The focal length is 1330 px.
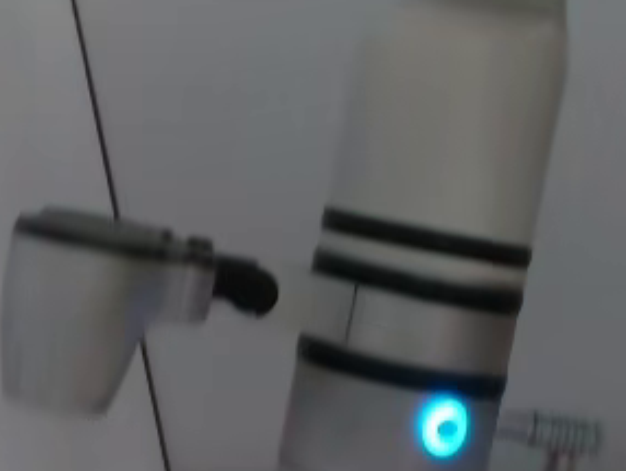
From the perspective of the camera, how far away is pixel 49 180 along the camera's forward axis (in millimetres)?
744

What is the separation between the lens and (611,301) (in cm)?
77.7

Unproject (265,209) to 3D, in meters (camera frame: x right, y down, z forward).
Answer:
(-0.028, -0.016, 0.799)

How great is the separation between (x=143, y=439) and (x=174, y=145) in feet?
0.61

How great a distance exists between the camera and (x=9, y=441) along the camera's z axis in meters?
0.69

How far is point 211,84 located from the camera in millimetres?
783

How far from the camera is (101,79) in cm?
79.3

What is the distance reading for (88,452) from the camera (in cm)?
77.2

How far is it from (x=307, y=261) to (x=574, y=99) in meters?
0.18

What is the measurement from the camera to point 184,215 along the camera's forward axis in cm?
81.0

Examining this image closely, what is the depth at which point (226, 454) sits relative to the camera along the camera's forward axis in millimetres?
855

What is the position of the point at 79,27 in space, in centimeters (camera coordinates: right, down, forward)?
(-13.5, -12.1, 78.6)

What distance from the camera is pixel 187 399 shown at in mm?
848

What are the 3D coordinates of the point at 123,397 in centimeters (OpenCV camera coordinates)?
(-11.6, 9.9, 81.4)
